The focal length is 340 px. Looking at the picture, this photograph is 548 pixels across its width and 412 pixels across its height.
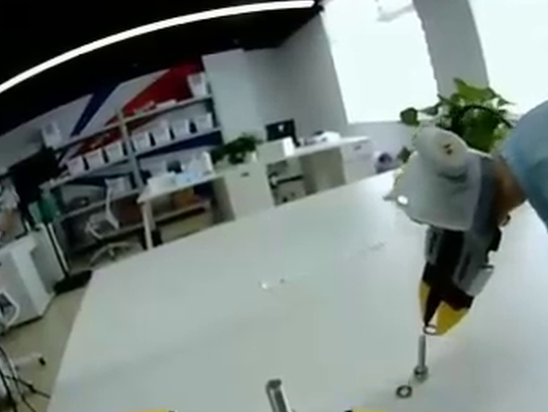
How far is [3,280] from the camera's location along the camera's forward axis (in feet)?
8.072

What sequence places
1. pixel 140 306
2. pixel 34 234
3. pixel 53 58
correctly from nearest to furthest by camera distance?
1. pixel 140 306
2. pixel 34 234
3. pixel 53 58

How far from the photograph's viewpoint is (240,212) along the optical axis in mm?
3110

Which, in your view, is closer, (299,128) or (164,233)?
(164,233)

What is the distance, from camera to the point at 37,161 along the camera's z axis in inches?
129.09

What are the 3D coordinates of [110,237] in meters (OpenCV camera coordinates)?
(-2.305, 0.387, 4.349)

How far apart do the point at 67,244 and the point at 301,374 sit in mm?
5137

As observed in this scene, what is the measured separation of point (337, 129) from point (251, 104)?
5.213ft

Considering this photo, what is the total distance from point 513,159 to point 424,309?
0.180 meters

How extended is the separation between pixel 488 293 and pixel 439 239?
0.838 ft

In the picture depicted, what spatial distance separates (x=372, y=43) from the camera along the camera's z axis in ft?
11.042

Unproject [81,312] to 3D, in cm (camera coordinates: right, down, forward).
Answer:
(-50.2, 26.1, 74.2)

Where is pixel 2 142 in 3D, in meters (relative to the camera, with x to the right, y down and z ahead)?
(-4.564, -1.341, 4.321)

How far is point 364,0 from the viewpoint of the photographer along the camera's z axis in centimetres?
316.9

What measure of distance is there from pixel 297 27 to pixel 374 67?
1917 mm

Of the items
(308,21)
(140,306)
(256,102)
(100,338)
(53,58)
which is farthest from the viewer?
(256,102)

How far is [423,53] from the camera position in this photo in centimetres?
270.6

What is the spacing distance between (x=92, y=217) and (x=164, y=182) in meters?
1.926

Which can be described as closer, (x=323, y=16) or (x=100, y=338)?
(x=100, y=338)

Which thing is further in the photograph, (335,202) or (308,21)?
(308,21)

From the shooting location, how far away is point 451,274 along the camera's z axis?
0.933 feet

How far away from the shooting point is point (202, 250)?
3.241 ft

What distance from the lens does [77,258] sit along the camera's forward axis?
167.16 inches
